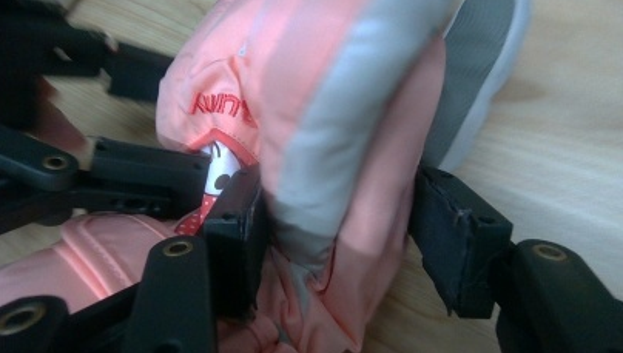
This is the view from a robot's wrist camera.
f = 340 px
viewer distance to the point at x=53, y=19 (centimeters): 12.5
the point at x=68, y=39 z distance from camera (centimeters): 12.1
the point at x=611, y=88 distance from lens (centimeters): 12.2
